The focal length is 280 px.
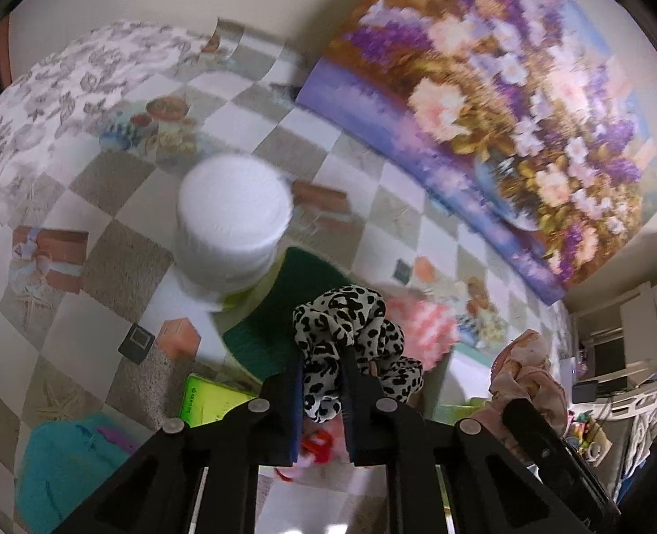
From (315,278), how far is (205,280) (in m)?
0.088

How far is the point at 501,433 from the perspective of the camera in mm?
111

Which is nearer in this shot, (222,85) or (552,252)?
(222,85)

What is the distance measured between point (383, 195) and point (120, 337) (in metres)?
0.288

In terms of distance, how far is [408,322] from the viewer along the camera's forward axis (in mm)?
225

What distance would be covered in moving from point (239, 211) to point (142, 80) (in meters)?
0.303

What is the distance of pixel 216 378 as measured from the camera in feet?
0.543

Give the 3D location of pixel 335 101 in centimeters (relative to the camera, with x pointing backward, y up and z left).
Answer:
(-29.1, 20.2, -1.0)

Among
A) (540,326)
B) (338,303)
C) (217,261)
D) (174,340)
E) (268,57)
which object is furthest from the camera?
(540,326)

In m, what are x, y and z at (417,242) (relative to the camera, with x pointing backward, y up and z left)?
(-0.298, 0.028, -0.100)

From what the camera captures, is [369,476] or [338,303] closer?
[338,303]

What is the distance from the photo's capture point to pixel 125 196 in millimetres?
176

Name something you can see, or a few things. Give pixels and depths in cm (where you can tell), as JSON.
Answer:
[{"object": "green tissue pack", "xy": [207, 401], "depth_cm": 13.7}, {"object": "leopard-print scrunchie", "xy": [341, 320], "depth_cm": 12.3}, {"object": "white-capped bottle", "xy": [234, 217], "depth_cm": 10.4}, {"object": "teal container", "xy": [68, 462]}]

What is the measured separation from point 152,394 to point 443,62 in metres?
0.415

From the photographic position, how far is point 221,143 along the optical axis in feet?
0.770

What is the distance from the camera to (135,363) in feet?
0.470

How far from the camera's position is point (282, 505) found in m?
0.146

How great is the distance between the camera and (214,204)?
0.102 meters
